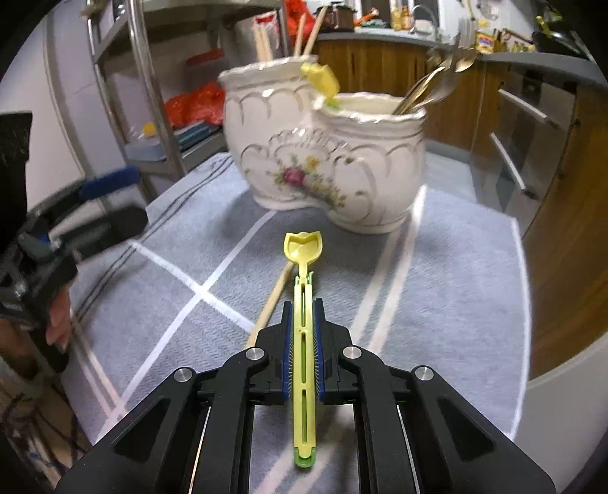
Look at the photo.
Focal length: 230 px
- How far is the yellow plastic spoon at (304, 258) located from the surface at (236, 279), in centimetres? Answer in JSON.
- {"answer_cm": 6.1}
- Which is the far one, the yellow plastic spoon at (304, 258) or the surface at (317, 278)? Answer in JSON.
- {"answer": "surface at (317, 278)"}
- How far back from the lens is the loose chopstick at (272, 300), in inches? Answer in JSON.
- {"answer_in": 6.1}
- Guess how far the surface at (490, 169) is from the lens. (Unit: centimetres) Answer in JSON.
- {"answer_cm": 77.0}
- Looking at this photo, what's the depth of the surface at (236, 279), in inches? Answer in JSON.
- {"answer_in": 6.7}
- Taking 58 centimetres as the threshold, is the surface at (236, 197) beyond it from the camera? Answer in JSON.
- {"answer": false}
